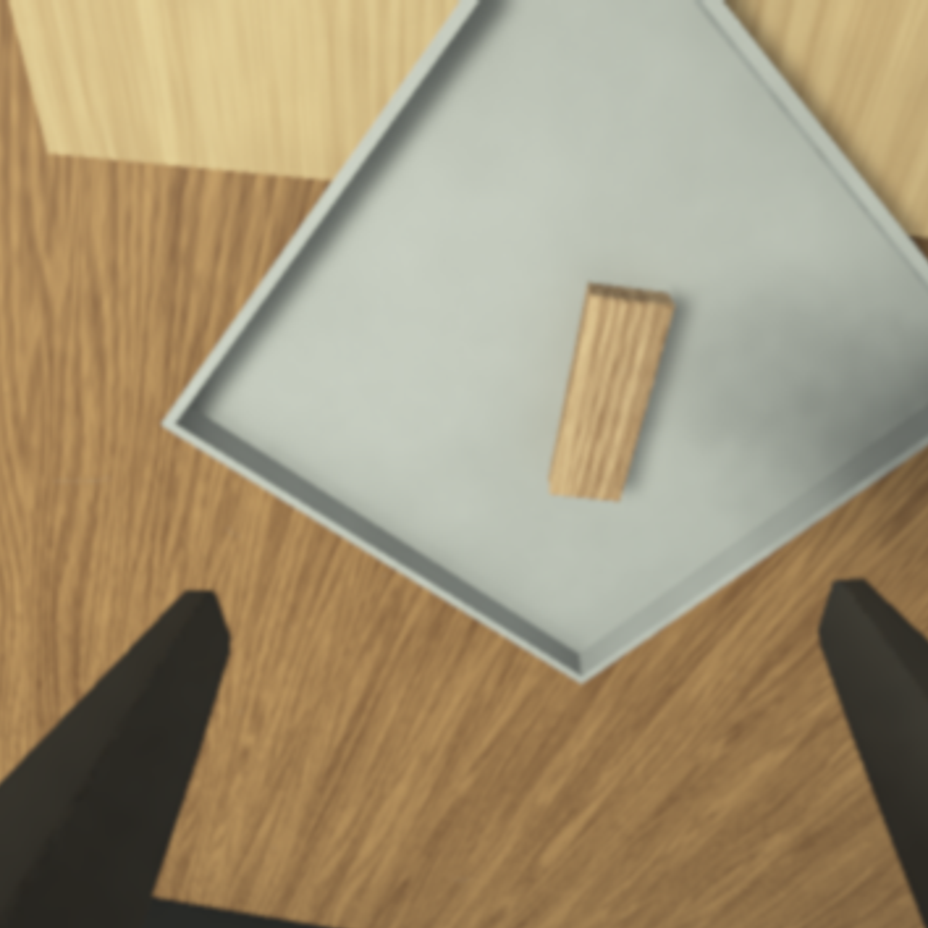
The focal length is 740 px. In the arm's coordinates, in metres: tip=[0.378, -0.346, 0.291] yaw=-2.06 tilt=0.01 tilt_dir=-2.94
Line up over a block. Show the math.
Block: at (609, 389)
Going straight down, the gripper lands at: (510, 221)
Error right in the picture: about 0.037 m
Error up in the picture: about -0.059 m
Picture right, in the arm's axes = (cos(yaw), sin(yaw)) = (cos(-2.06), sin(-2.06)) = (-0.470, -0.883)
Picture up, in the arm's axes = (-sin(yaw), cos(yaw)) = (0.883, -0.470)
Move = error right * picture right + error up * picture up = 0.037 * (-0.470, -0.883) + (-0.059) * (0.883, -0.470) = (-0.069, -0.005) m
New position = tip + move = (0.378, -0.346) + (-0.069, -0.005) = (0.309, -0.351) m
Distance to move = sqrt((-0.069)^2 + (-0.005)^2) = 0.069 m
Lined up already (within 0.02 m)? 0.069 >= 0.02, so no
